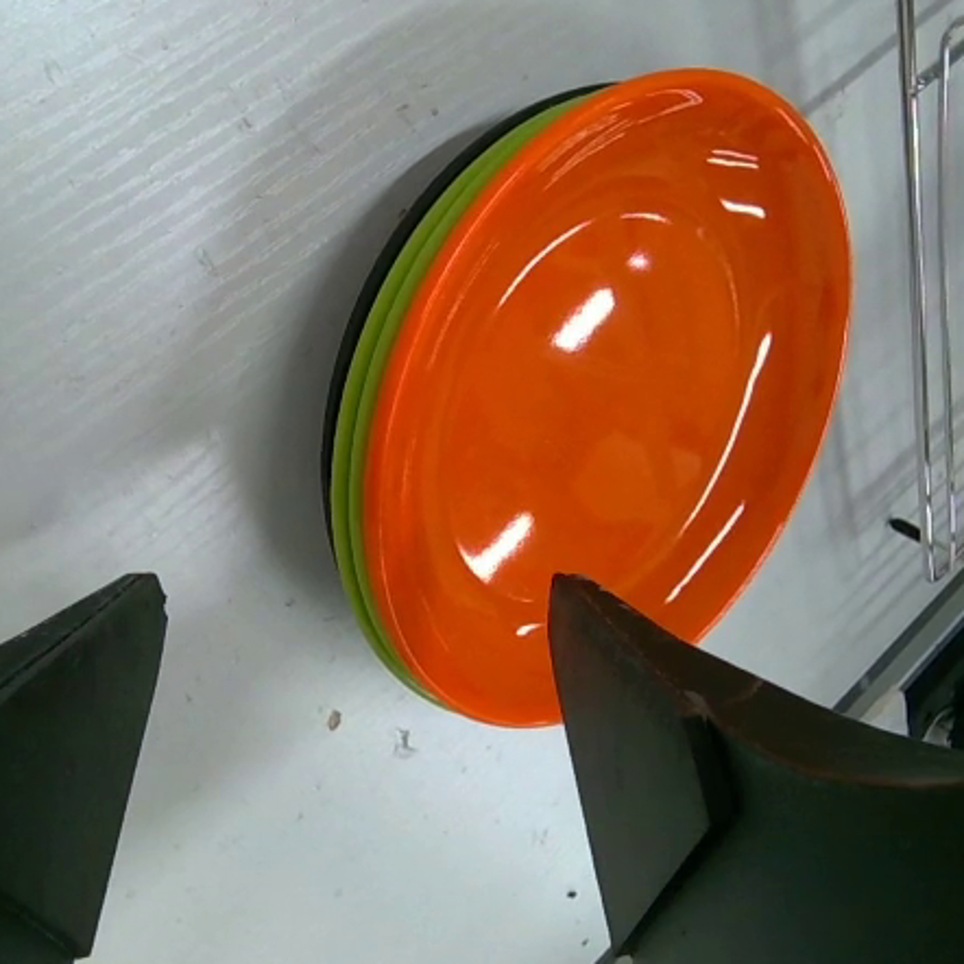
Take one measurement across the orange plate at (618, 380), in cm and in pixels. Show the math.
Actual span ≈ 14.3 cm
Edges: (459, 713), (748, 80)
Apparent span = √((748 − 459)² + (713 − 80)²) = 696 px
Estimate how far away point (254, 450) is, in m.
0.181
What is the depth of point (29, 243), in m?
0.144
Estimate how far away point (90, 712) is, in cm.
11.3
